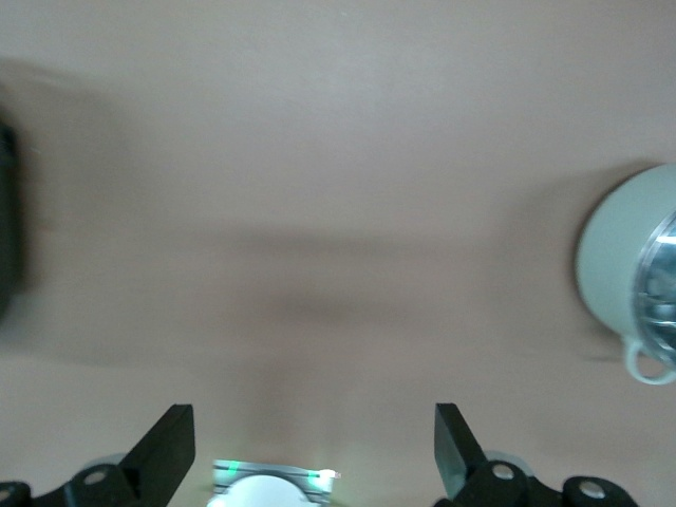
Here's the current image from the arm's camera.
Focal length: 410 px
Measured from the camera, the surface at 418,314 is 59.5 cm away.
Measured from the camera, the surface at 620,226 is 48.2 cm away.
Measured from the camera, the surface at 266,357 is 61.4 cm away.
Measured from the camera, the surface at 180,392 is 63.0 cm away.
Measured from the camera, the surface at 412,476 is 67.0 cm away.
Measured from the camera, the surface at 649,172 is 51.1 cm away.
